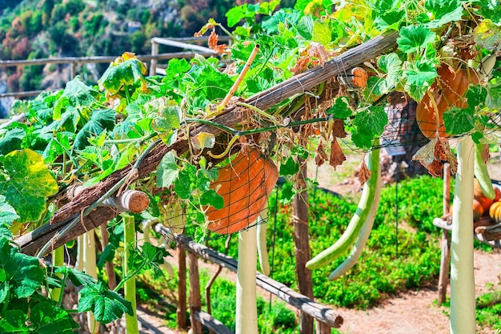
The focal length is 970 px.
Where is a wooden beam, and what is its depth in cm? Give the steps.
Position in the image: (221, 118)
Edges: (16, 240), (394, 32)
Size in the image = √((394 − 16)² + (240 − 32)²) = 431 px
Real size ≈ 156.0 cm
Depth = focal length × real size ÷ size in the image = 970 × 156.0 ÷ 431 = 351.1 cm
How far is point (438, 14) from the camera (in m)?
3.473
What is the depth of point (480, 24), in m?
3.509
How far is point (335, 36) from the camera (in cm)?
367.3
